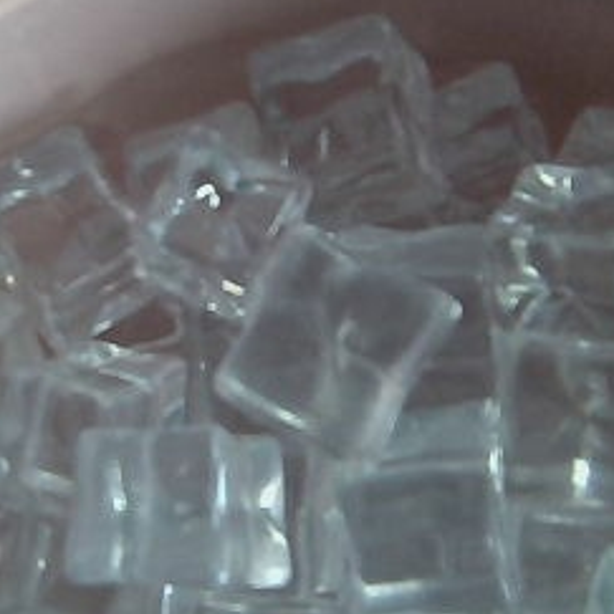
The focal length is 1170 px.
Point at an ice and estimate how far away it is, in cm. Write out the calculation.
Position in the image: (178, 506)
Edges: (74, 507), (284, 507)
Span in the image = 284 - 74 = 210 px
Physical span ≈ 2.8 cm
Depth = focal length × physical span / span in the image = 1170 × 2.8 / 210 = 15.6 cm
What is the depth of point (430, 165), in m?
0.167
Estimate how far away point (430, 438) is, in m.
0.157
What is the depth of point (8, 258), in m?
0.173
